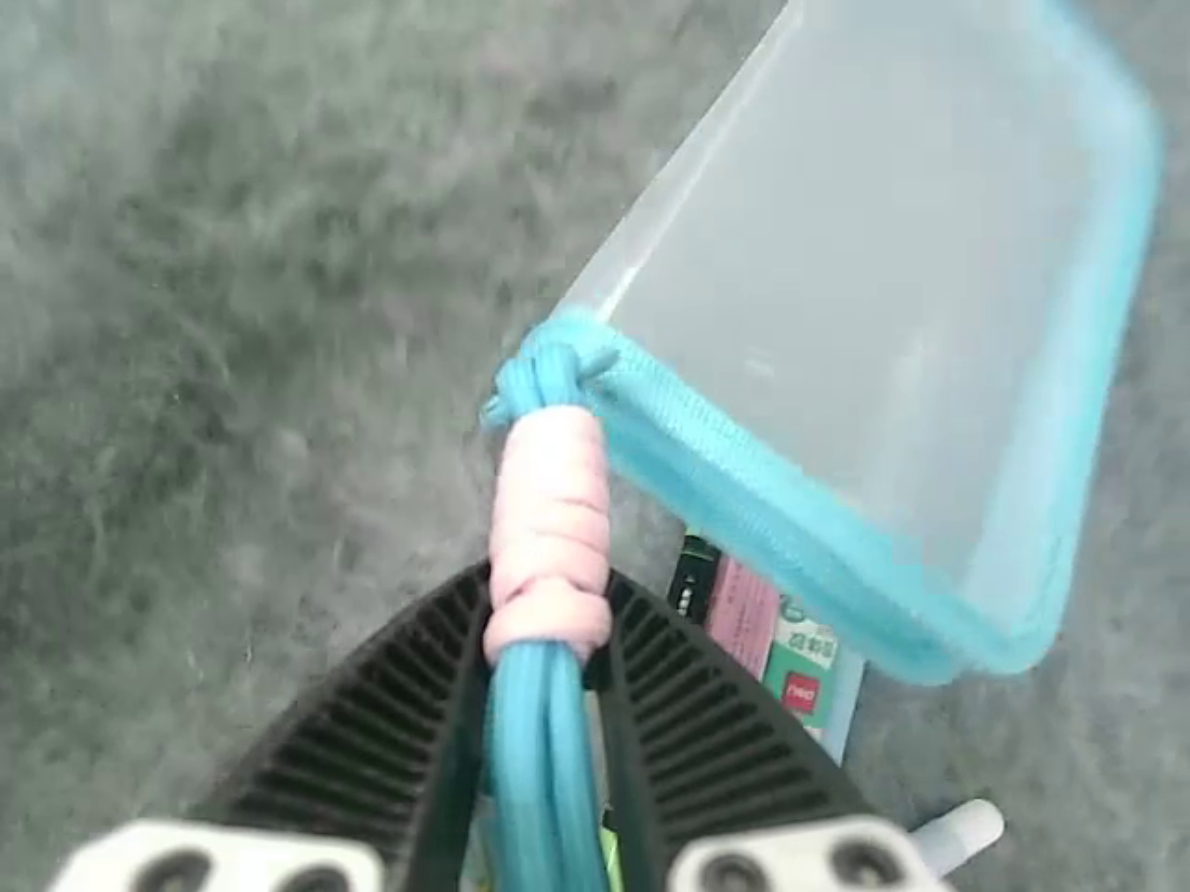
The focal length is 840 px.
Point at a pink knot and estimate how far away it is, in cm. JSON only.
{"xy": [551, 530], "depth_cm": 11.5}
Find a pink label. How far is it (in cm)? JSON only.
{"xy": [746, 604], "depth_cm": 21.6}
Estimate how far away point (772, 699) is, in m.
0.097
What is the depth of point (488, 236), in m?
0.231
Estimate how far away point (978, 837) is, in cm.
22.2
